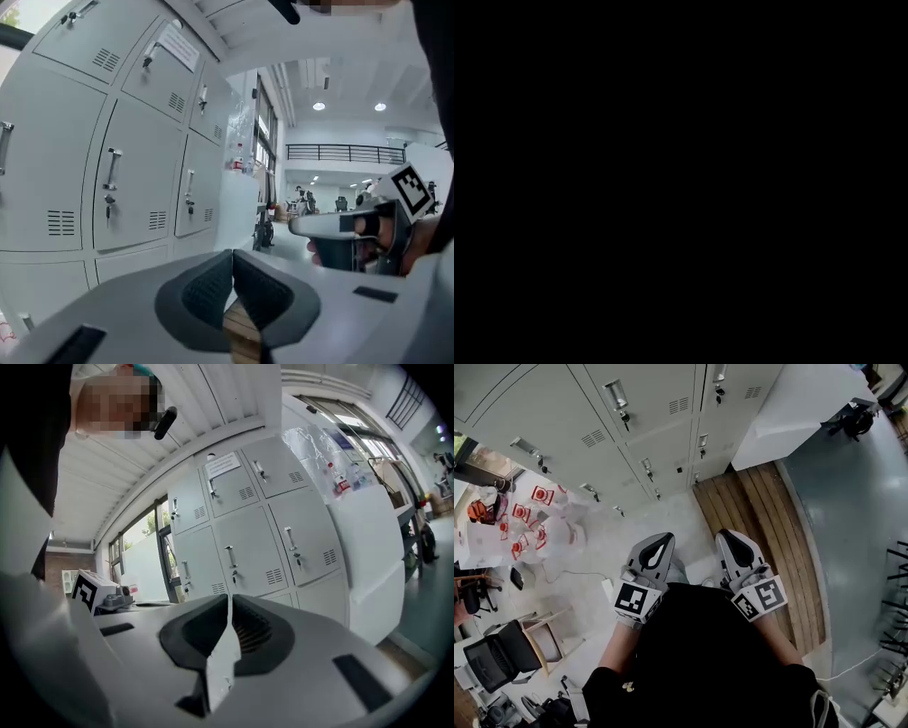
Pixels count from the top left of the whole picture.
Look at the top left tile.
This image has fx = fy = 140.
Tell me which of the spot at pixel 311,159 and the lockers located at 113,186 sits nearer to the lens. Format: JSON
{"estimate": "lockers located at 113,186"}
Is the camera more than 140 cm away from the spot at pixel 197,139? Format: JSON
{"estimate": false}
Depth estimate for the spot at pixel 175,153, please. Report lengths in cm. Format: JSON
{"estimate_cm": 49.7}
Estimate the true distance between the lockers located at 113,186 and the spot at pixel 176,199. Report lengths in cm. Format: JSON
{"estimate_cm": 24.4}
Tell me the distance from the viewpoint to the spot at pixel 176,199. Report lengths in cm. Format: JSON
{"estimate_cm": 51.9}
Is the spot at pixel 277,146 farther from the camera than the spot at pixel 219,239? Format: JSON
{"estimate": true}
